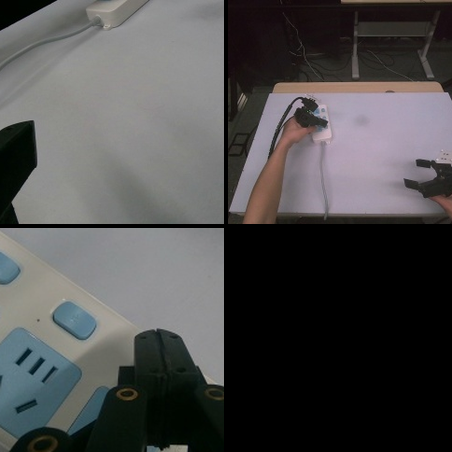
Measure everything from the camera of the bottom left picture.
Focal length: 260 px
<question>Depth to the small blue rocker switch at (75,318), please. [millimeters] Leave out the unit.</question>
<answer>116</answer>
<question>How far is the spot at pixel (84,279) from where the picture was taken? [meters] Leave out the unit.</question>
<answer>0.157</answer>
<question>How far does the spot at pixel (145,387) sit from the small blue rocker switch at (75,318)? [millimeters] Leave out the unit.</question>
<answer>52</answer>
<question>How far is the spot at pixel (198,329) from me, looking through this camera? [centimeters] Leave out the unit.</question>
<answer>15.9</answer>
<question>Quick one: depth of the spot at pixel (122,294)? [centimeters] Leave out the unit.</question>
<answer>15.8</answer>
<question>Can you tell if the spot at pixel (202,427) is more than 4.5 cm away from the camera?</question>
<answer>yep</answer>
